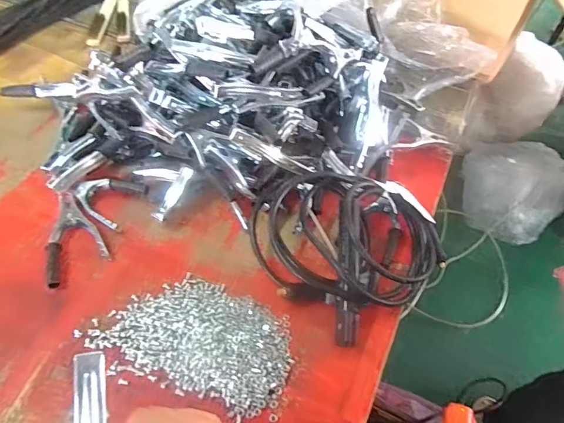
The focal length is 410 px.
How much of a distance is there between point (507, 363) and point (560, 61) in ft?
4.118

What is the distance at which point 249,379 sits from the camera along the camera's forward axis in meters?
0.482

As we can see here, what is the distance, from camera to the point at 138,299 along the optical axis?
0.539 m

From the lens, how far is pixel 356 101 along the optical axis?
67.8 centimetres

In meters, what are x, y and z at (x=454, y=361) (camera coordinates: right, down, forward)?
(0.555, 0.483, 1.328)

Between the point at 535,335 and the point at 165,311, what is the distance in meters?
1.268

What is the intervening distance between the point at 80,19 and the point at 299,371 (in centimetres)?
92.9

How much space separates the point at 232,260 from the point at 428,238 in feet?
0.925

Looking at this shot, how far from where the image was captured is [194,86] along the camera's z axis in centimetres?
62.0

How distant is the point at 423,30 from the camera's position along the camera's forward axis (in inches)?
29.91

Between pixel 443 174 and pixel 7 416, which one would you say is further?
pixel 443 174

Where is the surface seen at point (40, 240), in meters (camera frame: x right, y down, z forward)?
(-0.356, 0.043, 0.607)

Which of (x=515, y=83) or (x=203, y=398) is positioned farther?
(x=515, y=83)

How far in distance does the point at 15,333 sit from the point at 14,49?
662 mm

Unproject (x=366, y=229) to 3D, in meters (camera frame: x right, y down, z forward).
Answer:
(0.124, 0.026, 0.604)

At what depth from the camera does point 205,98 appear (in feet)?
2.036

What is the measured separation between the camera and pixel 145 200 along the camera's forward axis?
64.4cm

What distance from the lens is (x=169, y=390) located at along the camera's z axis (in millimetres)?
477

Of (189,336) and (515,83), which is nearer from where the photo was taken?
(189,336)

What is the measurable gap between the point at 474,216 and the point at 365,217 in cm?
114.5

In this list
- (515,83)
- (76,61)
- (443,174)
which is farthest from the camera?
(515,83)

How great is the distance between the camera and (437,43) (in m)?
0.757

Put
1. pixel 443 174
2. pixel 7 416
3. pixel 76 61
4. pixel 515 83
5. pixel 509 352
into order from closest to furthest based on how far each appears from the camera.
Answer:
pixel 7 416
pixel 443 174
pixel 76 61
pixel 509 352
pixel 515 83
